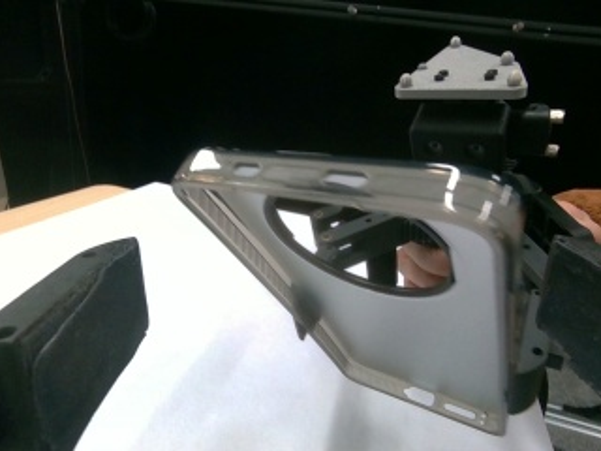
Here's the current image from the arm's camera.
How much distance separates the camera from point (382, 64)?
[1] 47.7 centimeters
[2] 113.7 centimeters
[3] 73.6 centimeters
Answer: 2
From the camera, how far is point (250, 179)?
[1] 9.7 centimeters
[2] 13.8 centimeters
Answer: 1
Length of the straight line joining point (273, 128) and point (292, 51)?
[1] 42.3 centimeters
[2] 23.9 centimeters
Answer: 2
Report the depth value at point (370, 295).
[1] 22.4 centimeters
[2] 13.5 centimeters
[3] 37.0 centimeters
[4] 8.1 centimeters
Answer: 2
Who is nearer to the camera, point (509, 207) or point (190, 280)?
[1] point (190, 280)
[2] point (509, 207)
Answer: 2
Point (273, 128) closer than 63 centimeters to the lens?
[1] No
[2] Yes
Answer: 1
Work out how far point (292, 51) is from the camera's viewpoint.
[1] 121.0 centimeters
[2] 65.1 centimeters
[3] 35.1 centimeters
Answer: 1
